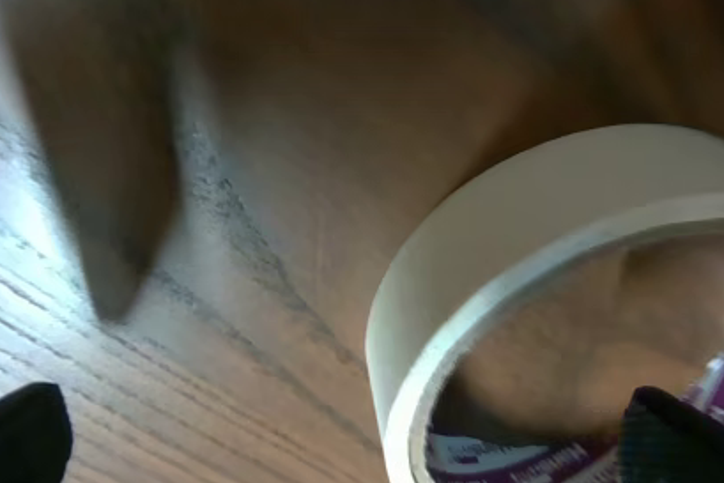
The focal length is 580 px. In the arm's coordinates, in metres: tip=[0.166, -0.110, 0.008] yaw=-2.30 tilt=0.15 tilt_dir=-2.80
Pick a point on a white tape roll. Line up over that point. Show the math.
White tape roll: pixel (623, 184)
Where the gripper would land: (319, 326)
Error right in the image ≈ 0.044 m
Error up in the image ≈ 0.039 m
Image right, in the arm's axes = (cos(yaw), sin(yaw)) = (cos(-2.30), sin(-2.30)) = (-0.666, -0.746)
Image up, in the arm's axes = (-sin(yaw), cos(yaw)) = (0.746, -0.666)
Move = error right × image right + error up × image up = 0.044 × (-0.666, -0.746) + 0.039 × (0.746, -0.666) = (0.000, -0.059) m
Goal = tip + move = (0.166, -0.110) + (0.000, -0.059) = (0.166, -0.169) m
Distance to move = √(0.000² + (-0.059)²) = 0.059 m
Lined up before moving (within 0.02 m)? 0.059 ≥ 0.02, so no
